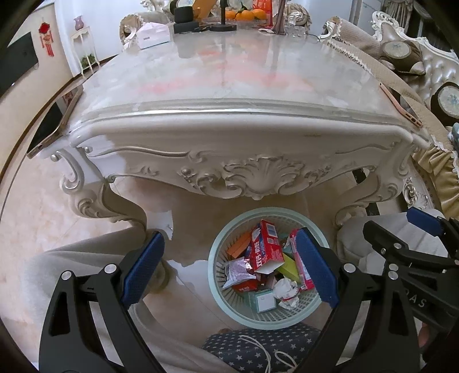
| gripper opening for the red carton at (266,257) | 58mm. |
| real distance the red carton at (266,257) to the pale green basket at (286,219) | 100mm. |
| the pale green basket range from camera | 365mm. |
